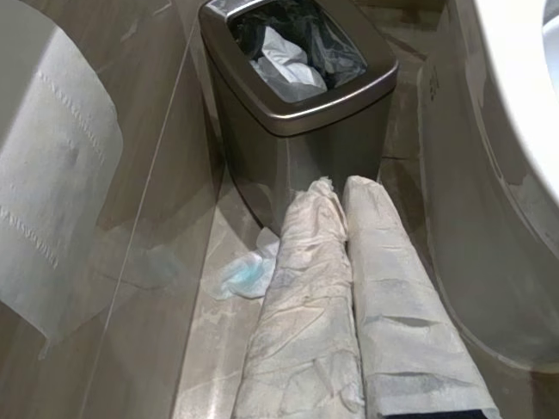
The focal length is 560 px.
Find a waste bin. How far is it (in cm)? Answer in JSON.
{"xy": [303, 133], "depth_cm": 62.1}
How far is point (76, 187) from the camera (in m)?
0.23
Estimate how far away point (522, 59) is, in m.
0.46
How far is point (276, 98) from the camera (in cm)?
61.8
